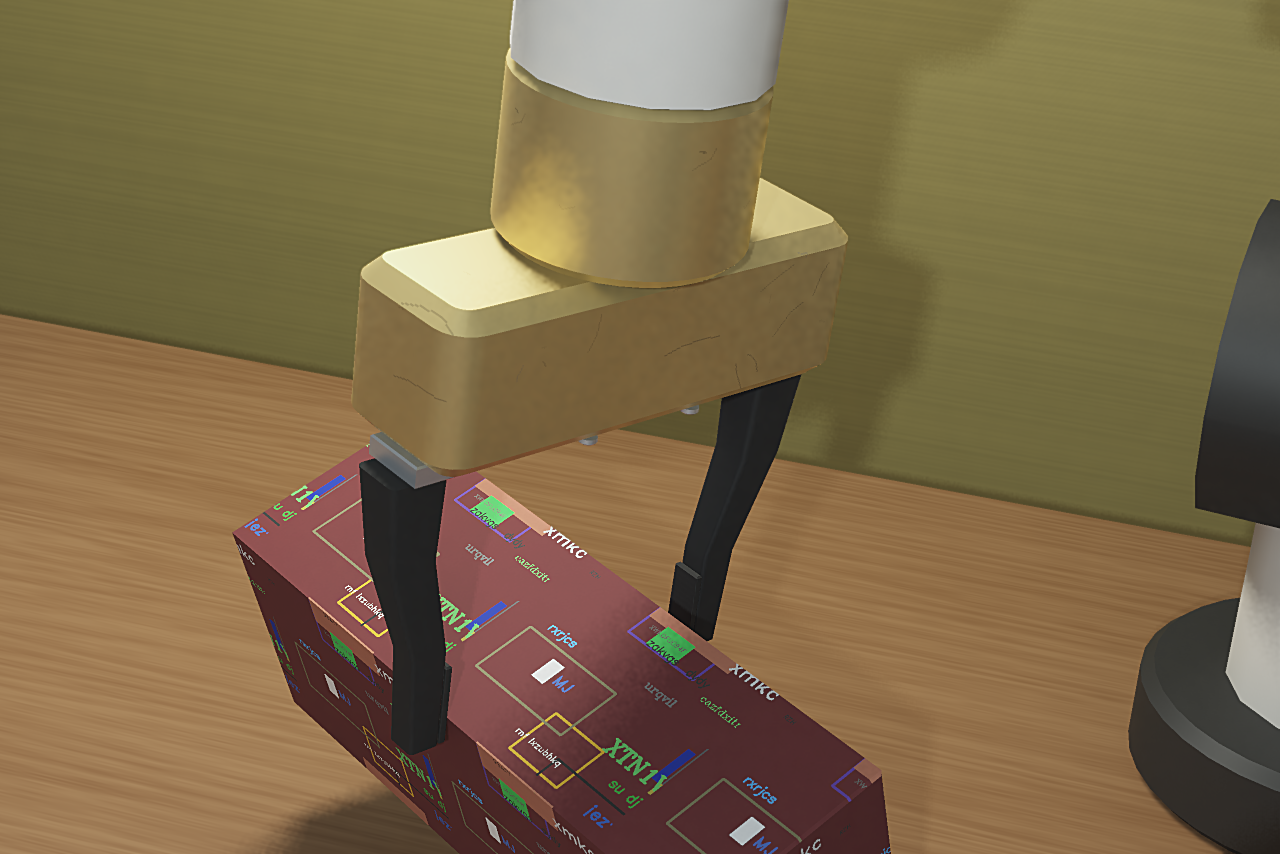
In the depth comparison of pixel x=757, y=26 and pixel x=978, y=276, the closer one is pixel x=757, y=26.
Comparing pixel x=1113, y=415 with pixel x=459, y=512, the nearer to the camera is pixel x=459, y=512.
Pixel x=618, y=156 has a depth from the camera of 52 centimeters.
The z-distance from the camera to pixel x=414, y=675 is 58 centimeters.
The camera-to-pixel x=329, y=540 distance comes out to 65 centimeters.
